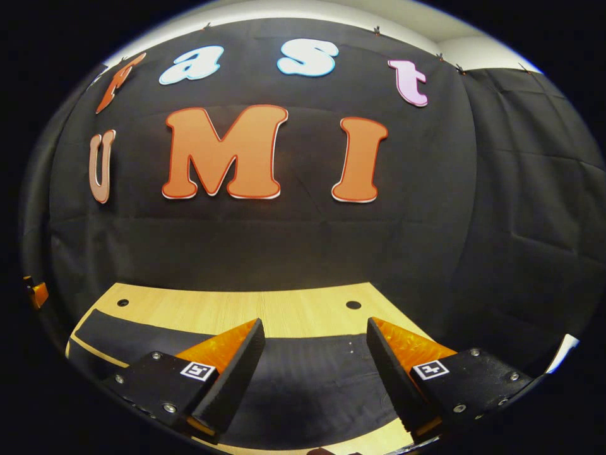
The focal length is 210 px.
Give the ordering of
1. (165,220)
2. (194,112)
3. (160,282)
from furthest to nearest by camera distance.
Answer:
(160,282), (165,220), (194,112)

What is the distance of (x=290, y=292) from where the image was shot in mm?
711

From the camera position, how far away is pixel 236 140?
499 mm

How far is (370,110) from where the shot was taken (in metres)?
0.535

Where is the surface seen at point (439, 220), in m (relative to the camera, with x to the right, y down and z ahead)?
(0.583, -0.040, 0.726)

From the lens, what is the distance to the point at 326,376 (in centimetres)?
31.3

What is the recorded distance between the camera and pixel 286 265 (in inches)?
27.01

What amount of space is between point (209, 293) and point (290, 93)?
81.5 centimetres

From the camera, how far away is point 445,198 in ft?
2.284

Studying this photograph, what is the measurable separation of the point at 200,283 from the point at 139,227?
33.6 cm

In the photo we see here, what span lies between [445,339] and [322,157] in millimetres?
1097

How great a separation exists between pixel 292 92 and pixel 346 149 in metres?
0.268

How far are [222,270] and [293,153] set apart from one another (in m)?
0.498

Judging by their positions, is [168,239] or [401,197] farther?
[401,197]

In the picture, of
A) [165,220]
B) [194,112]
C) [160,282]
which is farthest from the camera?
[160,282]

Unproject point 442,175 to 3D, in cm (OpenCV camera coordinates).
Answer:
(56.8, -24.8, 65.6)

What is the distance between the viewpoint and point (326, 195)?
0.615 meters

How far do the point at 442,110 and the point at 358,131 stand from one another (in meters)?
0.469

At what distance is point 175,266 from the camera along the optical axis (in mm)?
624

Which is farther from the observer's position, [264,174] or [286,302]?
[286,302]

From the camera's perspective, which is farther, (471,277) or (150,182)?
(471,277)

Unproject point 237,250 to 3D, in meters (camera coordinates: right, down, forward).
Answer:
(-0.215, 0.085, 0.635)

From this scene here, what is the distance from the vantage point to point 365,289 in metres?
0.731
